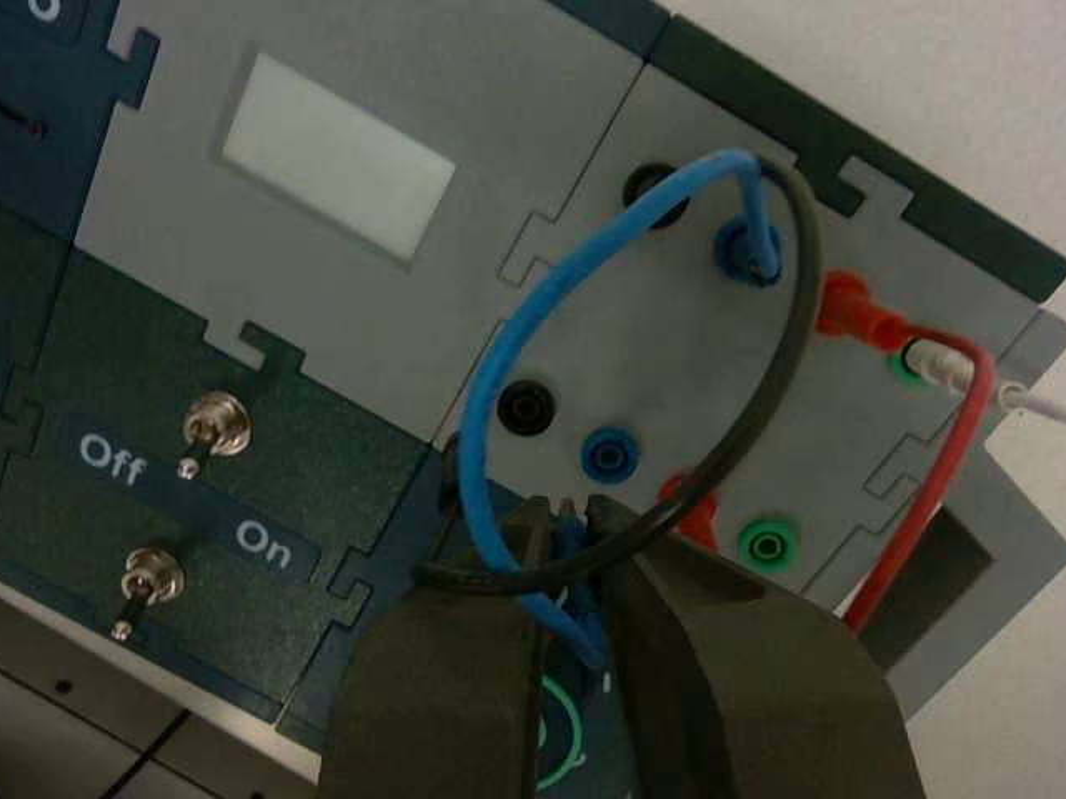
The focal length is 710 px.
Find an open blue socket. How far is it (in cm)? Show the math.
Pixel: (608, 455)
Edge pixels: (582, 455), (640, 455)
Span in pixels = 640 - 582 = 58 px
Real span: about 1.4 cm
Depth = focal length * real span / span in pixels = 710 * 1.4 / 58 = 17.1 cm
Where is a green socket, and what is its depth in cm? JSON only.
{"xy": [767, 540], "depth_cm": 17.5}
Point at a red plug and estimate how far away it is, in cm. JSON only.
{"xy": [861, 315], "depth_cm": 13.3}
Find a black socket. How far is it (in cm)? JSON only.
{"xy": [525, 408], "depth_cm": 17.0}
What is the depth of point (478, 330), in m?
0.167
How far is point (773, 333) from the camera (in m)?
0.160
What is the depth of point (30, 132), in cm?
16.3
